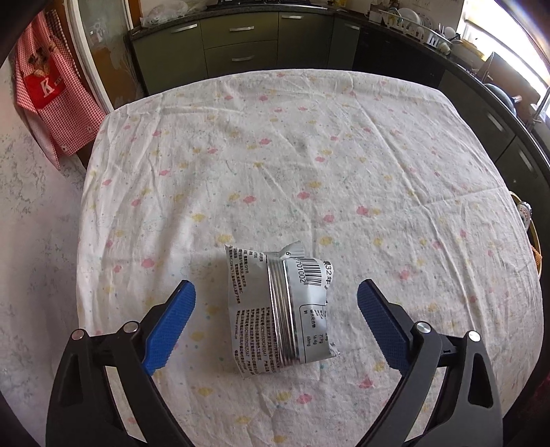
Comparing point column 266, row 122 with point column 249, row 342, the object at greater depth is point column 266, row 122.
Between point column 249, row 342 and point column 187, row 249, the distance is 76 mm.
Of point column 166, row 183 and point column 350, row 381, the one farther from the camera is point column 166, row 183.
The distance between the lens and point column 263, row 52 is 999 mm.
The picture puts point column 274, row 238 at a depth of 143 mm.
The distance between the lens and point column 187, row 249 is 137 mm.
